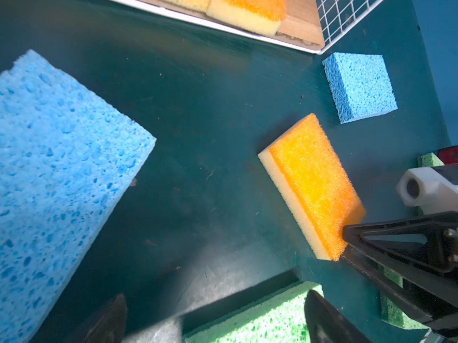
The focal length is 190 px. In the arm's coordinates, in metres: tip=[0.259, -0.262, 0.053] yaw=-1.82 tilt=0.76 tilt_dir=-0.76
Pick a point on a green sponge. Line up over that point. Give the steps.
Green sponge: pixel (269, 320)
Spot straight below the gripper: (184, 280)
Gap right in the image ≈ 0.057 m
Gap up in the image ≈ -0.027 m
Image right, in the arm's axes = (cos(yaw), sin(yaw)) = (cos(-1.82), sin(-1.82)) = (-0.247, -0.969)
Image up, in the arm's axes = (-sin(yaw), cos(yaw)) = (0.969, -0.247)
Move = gap right × image right + gap up × image up = 0.057 × (-0.247, -0.969) + (-0.027) × (0.969, -0.247) = (-0.040, -0.049) m
Target = tip + move = (0.259, -0.262) + (-0.040, -0.049) = (0.219, -0.311) m
Length of the move = √((-0.040)² + (-0.049)²) = 0.063 m
Lined up to begin with (within 0.02 m)? 0.063 ≥ 0.02, so no
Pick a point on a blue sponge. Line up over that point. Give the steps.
Blue sponge: pixel (45, 155)
Spot straight below the gripper: (184, 280)
Gap right in the image ≈ -0.082 m
Gap up in the image ≈ 0.069 m
Image right, in the arm's axes = (cos(yaw), sin(yaw)) = (cos(-1.82), sin(-1.82)) = (-0.247, -0.969)
Image up, in the arm's axes = (-sin(yaw), cos(yaw)) = (0.969, -0.247)
Move = gap right × image right + gap up × image up = -0.082 × (-0.247, -0.969) + 0.069 × (0.969, -0.247) = (0.087, 0.062) m
Target = tip + move = (0.259, -0.262) + (0.087, 0.062) = (0.346, -0.200) m
Length of the move = √(0.087² + 0.062²) = 0.107 m
Lined up to begin with (within 0.02 m)? 0.107 ≥ 0.02, so no
